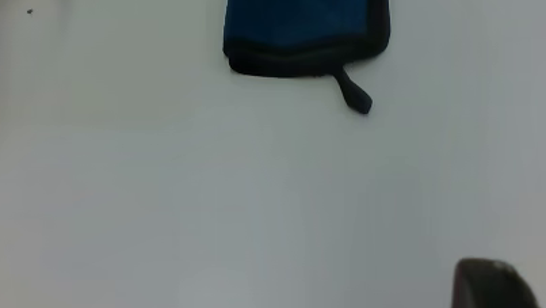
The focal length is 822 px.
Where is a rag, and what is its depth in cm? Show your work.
Position in the image: (307, 2)
Endpoints: (226, 11), (390, 28)
Size in the image = sqrt((390 - 226)^2 + (28 - 11)^2) = 165 px
True size ≈ 11.5 cm
Distance = focal length * true size / size in the image = 822 * 11.5 / 165 = 57.3 cm
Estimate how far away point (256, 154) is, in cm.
53.7
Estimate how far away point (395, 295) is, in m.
0.486
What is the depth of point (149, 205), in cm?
52.1
